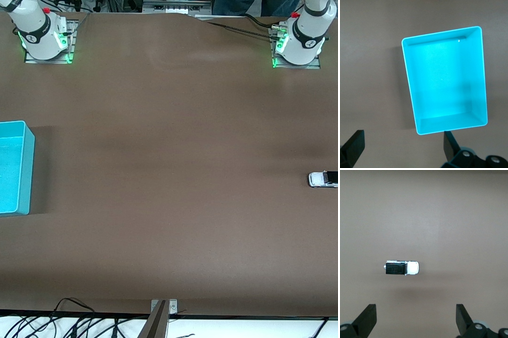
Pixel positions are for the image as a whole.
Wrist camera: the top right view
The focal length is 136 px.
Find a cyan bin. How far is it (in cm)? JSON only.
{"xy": [445, 81], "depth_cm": 51.5}
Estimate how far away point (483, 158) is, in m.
0.55
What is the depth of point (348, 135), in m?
0.55
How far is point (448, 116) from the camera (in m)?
0.53
